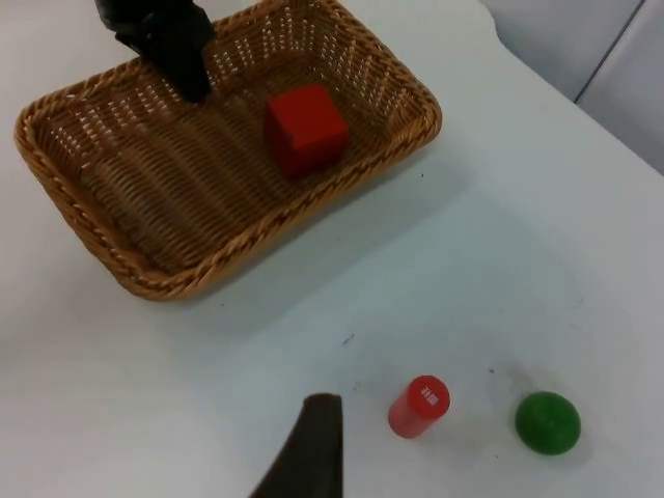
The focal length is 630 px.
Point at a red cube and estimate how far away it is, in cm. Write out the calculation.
Position in the image: (306, 129)
Edge pixels: (286, 92), (323, 167)
Size in pixels = √((323 − 286)² + (167 − 92)²) = 84 px
Actual size ≈ 6.5 cm
Distance from the camera = focal length × actual size ÷ size in pixels = 630 × 6.5 ÷ 84 = 48.8 cm
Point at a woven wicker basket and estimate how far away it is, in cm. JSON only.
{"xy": [240, 248], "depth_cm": 43.7}
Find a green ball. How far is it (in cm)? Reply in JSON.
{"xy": [549, 421], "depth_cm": 43.0}
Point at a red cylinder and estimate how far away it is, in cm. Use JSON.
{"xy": [420, 408], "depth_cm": 39.9}
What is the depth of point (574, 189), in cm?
58.0
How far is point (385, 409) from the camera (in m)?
0.46
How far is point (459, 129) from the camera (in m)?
0.59
